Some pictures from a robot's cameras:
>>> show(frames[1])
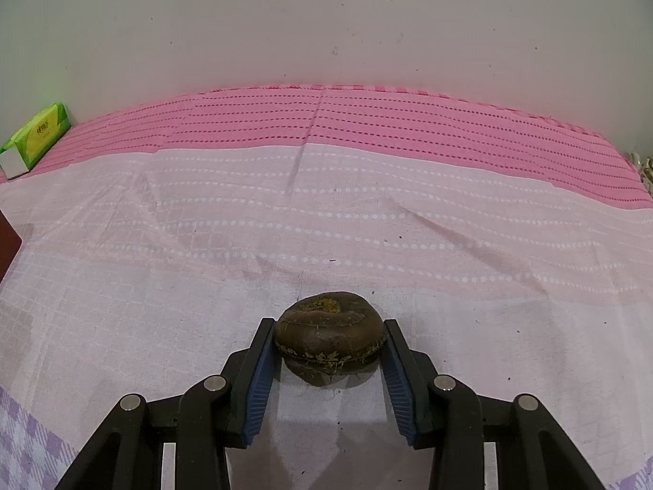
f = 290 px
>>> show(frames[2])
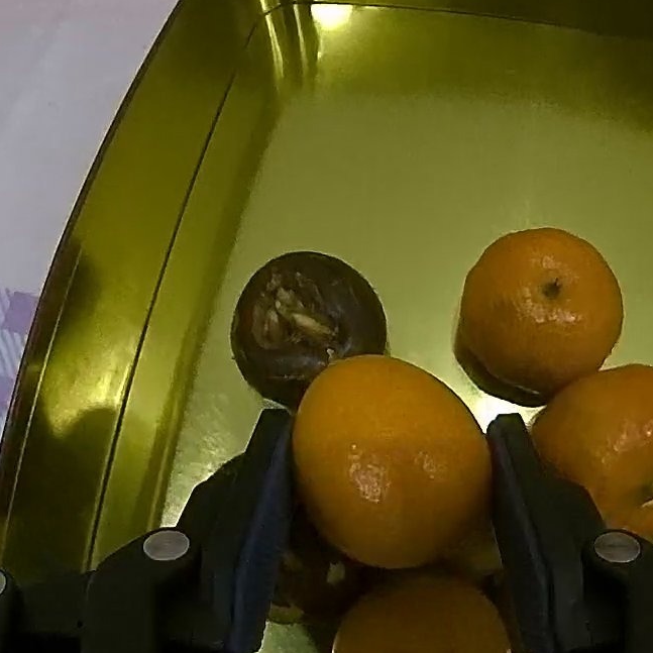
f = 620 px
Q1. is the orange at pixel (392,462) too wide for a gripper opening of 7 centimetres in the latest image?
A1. no

